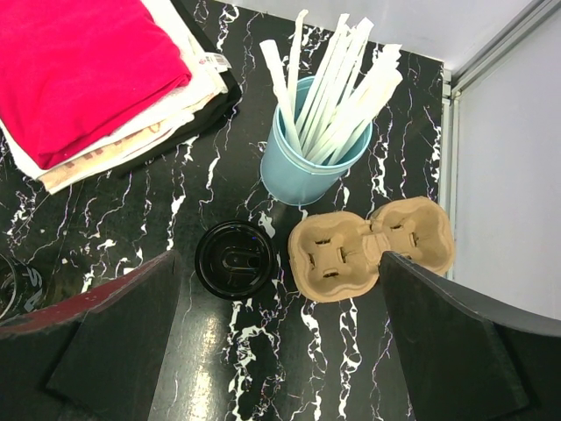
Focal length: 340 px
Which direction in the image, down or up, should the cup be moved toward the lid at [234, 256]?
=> Down.
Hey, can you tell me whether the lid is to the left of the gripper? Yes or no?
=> Yes.
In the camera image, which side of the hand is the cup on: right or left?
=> Right.
